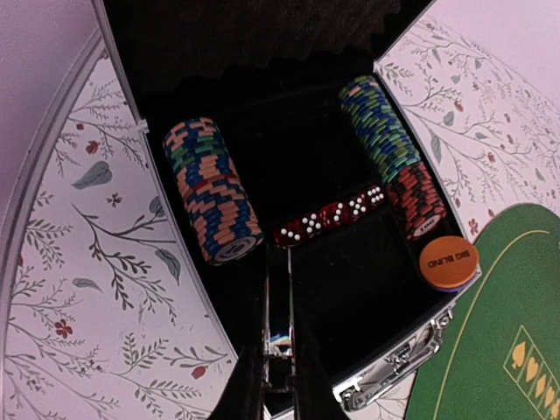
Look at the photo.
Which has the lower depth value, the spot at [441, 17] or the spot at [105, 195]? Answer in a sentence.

Of the spot at [441, 17] and the spot at [105, 195], the camera is closer to the spot at [105, 195].

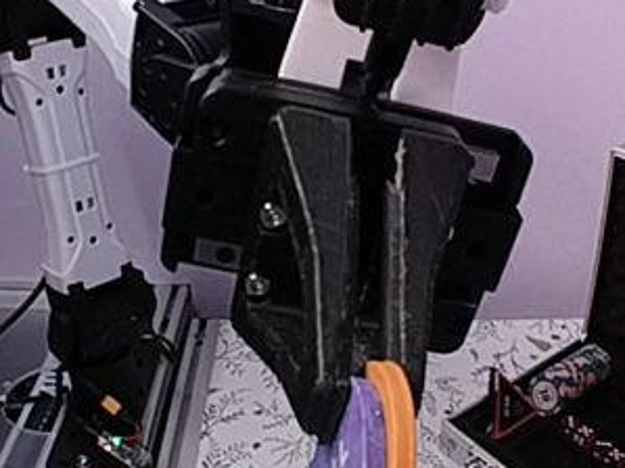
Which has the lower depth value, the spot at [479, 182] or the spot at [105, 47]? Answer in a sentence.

Of the spot at [479, 182] and the spot at [105, 47], the camera is closer to the spot at [479, 182].

